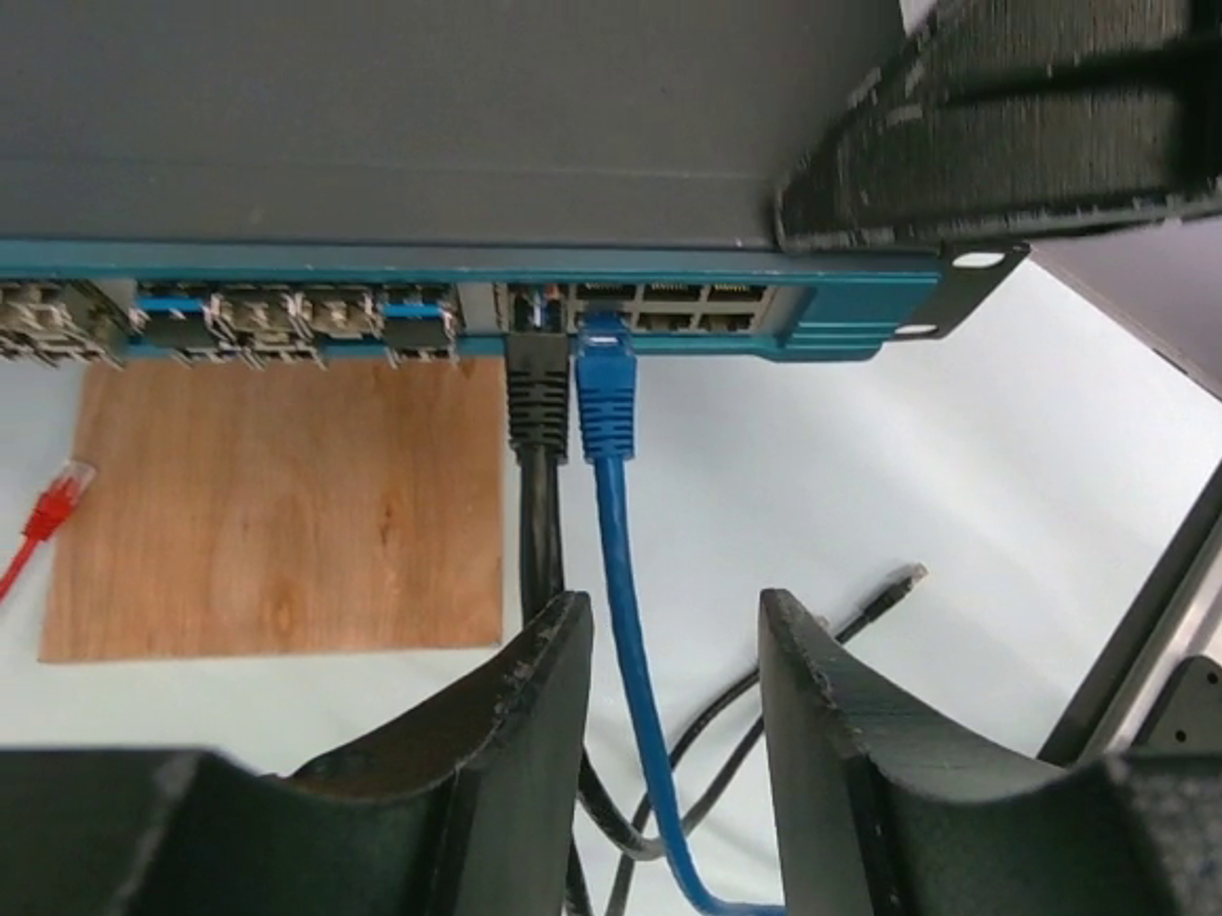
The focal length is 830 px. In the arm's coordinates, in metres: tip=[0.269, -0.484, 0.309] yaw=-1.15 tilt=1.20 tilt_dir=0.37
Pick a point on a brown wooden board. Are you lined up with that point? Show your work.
Brown wooden board: pixel (283, 507)
Going straight down, the gripper lands at: (617, 724)
Error right in the image ~ -0.177 m
Error up in the image ~ 0.110 m
Image right, in the arm's axes = (cos(yaw), sin(yaw)) = (cos(-1.15), sin(-1.15)) = (0.408, -0.913)
Image up, in the arm's axes = (-sin(yaw), cos(yaw)) = (0.913, 0.408)
Move = error right * image right + error up * image up = -0.177 * (0.408, -0.913) + 0.110 * (0.913, 0.408) = (0.028, 0.206) m
Goal = tip + move = (0.269, -0.484) + (0.028, 0.206) = (0.297, -0.278) m
Length of the move = sqrt(0.028**2 + 0.206**2) = 0.208 m
Lined up (within 0.02 m)? 0.208 >= 0.02, so no
